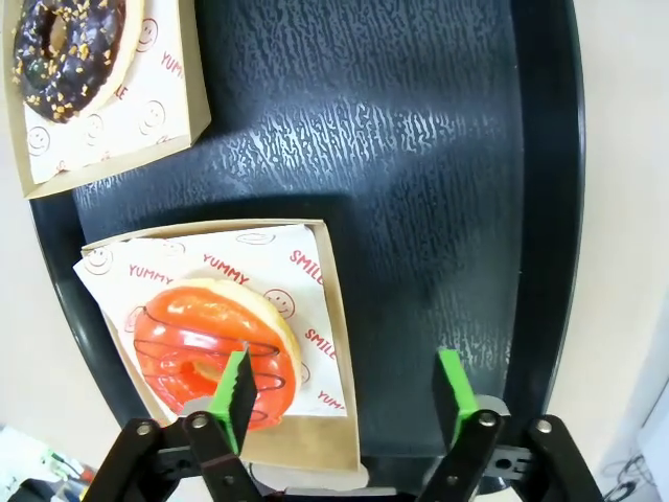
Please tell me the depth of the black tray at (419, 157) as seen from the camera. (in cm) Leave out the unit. 15.6
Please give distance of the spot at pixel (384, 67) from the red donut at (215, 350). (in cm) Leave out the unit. 13.8
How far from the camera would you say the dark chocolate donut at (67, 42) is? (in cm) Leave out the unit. 12.0
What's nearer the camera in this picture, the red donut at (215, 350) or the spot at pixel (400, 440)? red donut at (215, 350)
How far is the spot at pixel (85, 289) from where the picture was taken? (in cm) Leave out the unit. 21.0
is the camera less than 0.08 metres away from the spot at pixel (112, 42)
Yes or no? No.
